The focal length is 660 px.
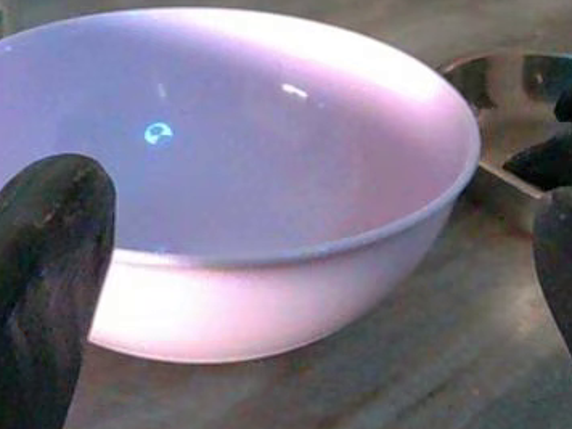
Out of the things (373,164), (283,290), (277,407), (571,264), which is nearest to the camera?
(571,264)

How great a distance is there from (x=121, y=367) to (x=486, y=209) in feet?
0.45

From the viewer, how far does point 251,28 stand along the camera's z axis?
0.23 meters

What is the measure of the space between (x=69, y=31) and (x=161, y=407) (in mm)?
123

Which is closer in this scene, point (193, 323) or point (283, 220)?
point (193, 323)

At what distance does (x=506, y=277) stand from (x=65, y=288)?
0.16 metres

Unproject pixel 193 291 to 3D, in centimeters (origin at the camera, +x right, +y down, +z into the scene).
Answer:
(-1.7, 1.5, 12.6)

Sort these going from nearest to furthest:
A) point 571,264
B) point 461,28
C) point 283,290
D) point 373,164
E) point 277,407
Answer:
point 571,264, point 283,290, point 277,407, point 373,164, point 461,28

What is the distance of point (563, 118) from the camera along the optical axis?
0.894ft

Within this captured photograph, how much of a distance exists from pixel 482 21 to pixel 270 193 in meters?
0.28

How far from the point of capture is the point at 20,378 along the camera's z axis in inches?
2.66

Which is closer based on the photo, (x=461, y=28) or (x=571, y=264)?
(x=571, y=264)

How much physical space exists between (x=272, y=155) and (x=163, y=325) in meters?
0.11

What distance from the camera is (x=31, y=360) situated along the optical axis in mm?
70

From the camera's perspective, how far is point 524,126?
0.932ft

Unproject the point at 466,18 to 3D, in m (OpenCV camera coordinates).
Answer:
(0.125, -0.135, 0.445)

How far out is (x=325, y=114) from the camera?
0.23m

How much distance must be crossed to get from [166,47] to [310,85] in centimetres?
5.3

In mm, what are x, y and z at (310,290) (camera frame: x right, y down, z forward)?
(5, 15, 133)

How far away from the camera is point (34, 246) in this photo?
2.80 inches

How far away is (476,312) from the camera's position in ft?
0.65

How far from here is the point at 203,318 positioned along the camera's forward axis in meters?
0.13

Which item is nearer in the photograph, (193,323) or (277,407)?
(193,323)
